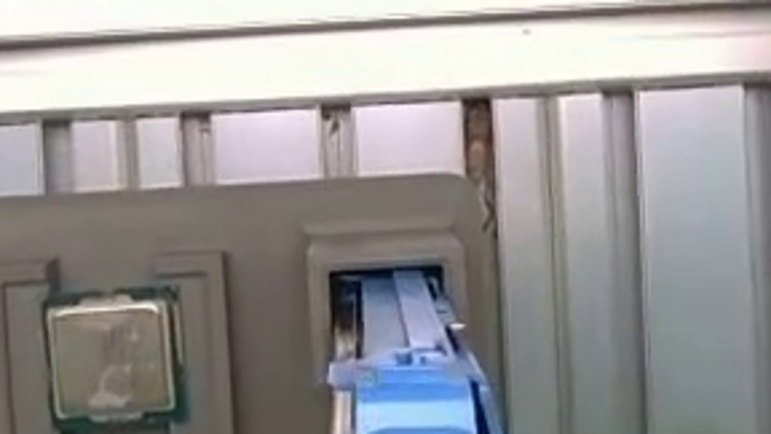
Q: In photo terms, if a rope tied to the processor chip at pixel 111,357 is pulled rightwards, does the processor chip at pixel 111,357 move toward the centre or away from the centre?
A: Toward the centre.
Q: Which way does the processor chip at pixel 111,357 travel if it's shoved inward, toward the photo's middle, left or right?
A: Right.
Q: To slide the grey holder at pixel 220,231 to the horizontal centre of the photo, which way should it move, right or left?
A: Right.
